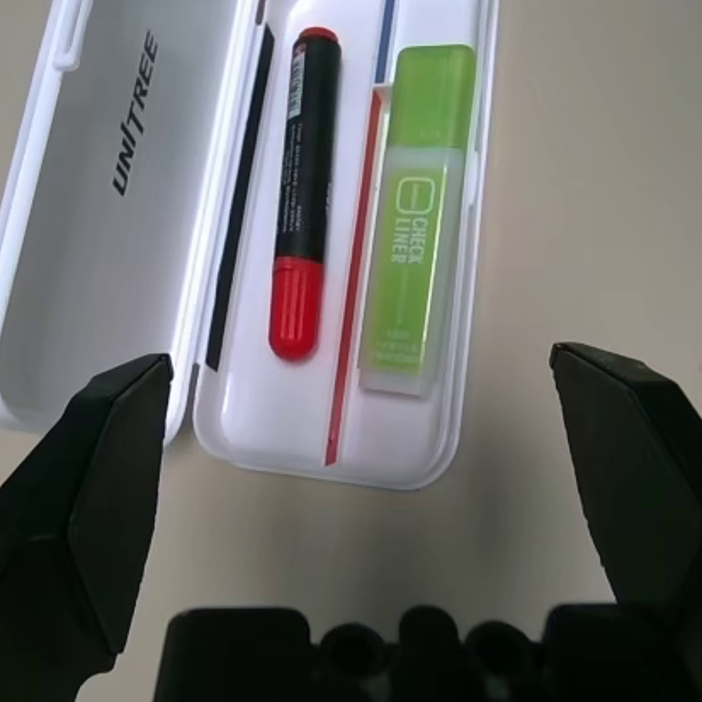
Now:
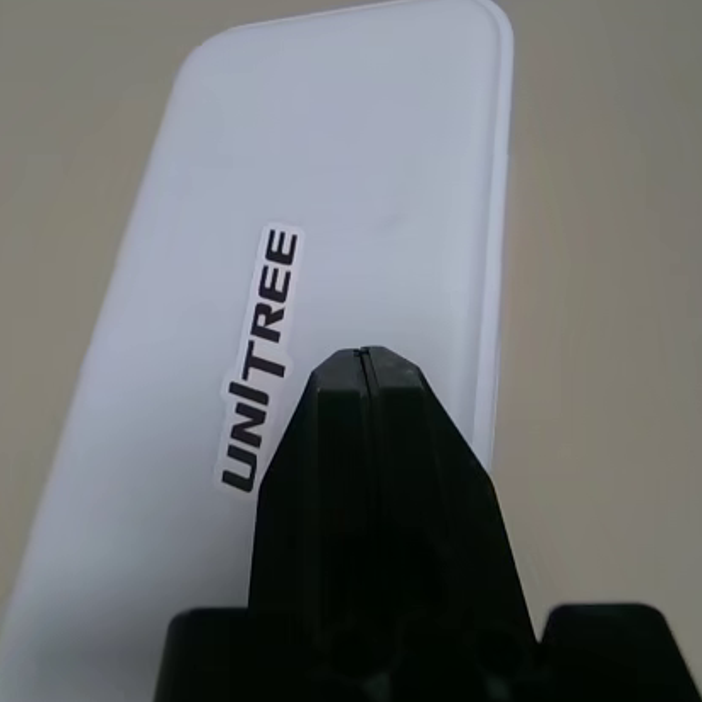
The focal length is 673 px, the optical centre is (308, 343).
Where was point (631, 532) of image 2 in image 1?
[568, 262]
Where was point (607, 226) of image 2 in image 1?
[566, 72]
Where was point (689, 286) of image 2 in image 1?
[618, 106]
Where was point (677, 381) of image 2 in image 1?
[604, 169]
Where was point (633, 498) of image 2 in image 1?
[570, 242]
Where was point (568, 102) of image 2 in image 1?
out of view
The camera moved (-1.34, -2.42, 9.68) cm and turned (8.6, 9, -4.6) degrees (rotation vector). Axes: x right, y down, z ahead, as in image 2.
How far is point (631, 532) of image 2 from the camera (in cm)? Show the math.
Same point in image 1: (568, 262)
Lens distortion: small
Corrected for the turn = (568, 262) rotated by (-8.6, -9, 4.6) degrees = (453, 381)
Parallax in x = 453 - 631 = -178 px
Pixels from centre = 453 - 308 = 145 px
Depth = (focal length * move right - pixels from centre * move ahead) / parallax = (673 * (-1.34) - 145 * 9.68) / (-178) = (-901.82 - 1403.6) / (-178) = -2305.42 / (-178) = 13.0 cm
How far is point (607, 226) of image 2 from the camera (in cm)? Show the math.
Same point in image 1: (566, 72)
Lens distortion: small
Corrected for the turn = (566, 72) rotated by (-8.6, -9, 4.6) degrees = (457, 208)
Parallax in x = 457 - 607 = -150 px
Pixels from centre = 457 - 308 = 149 px
Depth = (focal length * move right - pixels from centre * move ahead) / parallax = (673 * (-1.34) - 149 * 9.68) / (-150) = (-901.82 - 1442.32) / (-150) = -2344.14 / (-150) = 15.6 cm
